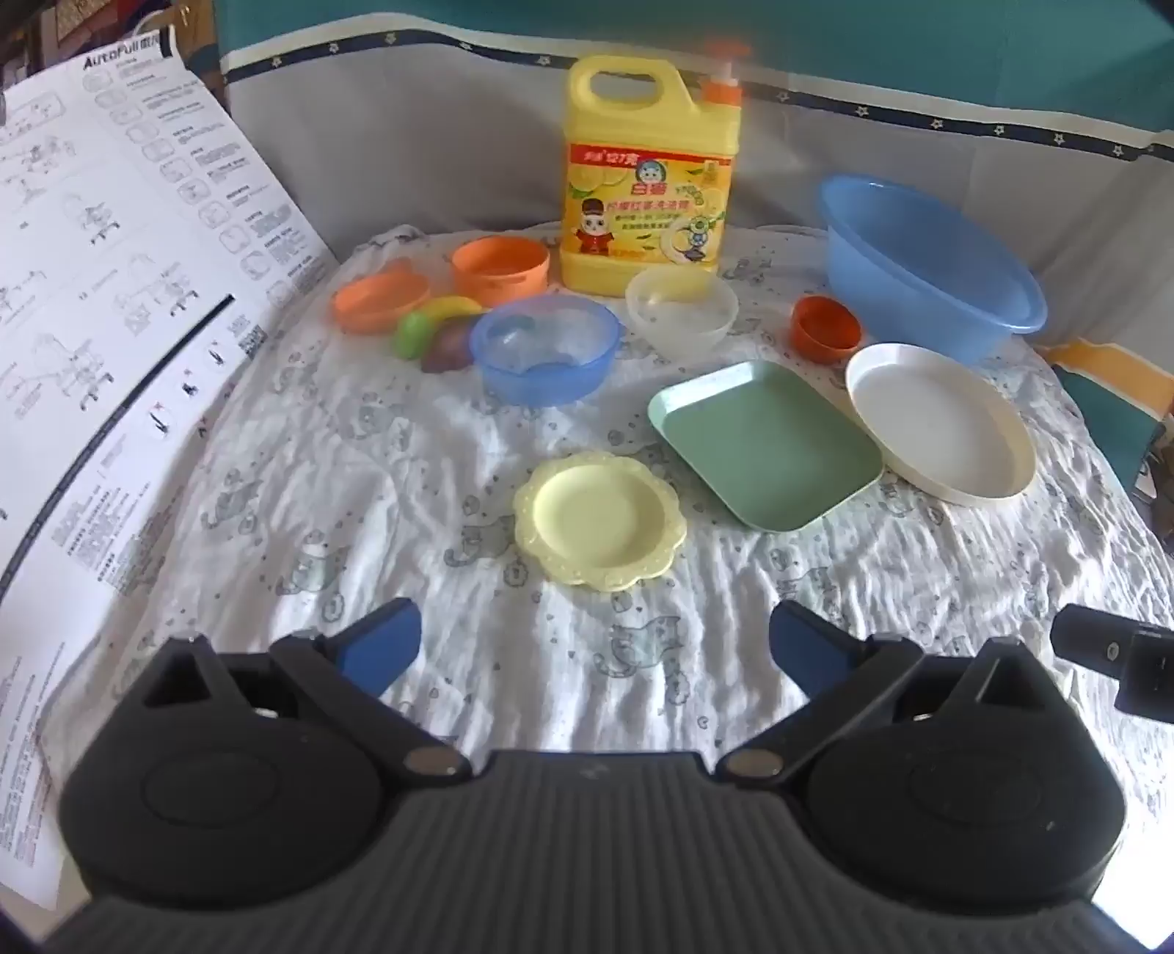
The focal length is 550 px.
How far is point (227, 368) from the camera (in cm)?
43.0
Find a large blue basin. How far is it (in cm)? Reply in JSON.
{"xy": [929, 268], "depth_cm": 54.8}
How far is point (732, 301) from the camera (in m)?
0.425
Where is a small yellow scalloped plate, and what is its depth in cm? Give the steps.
Location: (600, 519)
Opposite edges: (513, 504), (685, 538)
Apparent size = √((685 − 513)² + (538 − 504)²) = 175 px
Real size ≈ 10.1 cm
Distance = focal length × real size / apparent size = 550 × 10.1 / 175 = 31.7 cm
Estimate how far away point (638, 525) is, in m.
0.315
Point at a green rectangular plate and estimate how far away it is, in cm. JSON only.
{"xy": [764, 442], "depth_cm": 37.0}
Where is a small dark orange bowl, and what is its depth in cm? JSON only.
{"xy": [826, 329], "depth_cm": 44.8}
